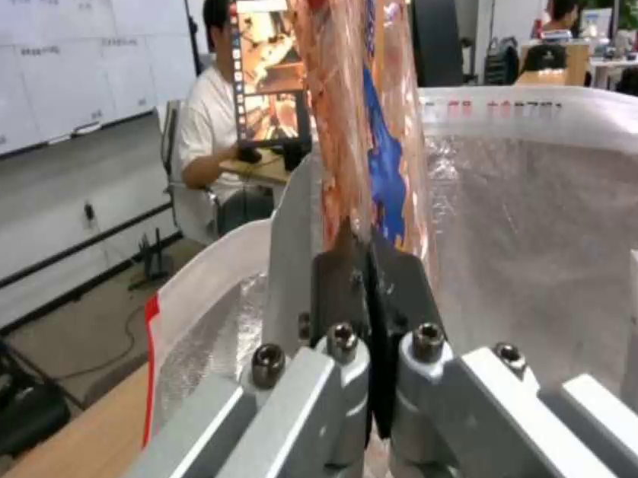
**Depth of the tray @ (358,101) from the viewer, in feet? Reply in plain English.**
0.4 ft from the camera.

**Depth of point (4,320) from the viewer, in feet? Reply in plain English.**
7.7 ft from the camera.

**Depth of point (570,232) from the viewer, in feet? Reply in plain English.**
0.8 ft from the camera.

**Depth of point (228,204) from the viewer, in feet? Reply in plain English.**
5.6 ft from the camera.

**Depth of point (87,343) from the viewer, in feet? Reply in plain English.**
7.3 ft from the camera.

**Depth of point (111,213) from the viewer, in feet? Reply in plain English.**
9.1 ft from the camera.

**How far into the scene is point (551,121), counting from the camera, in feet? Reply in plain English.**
Its depth is about 0.8 ft.

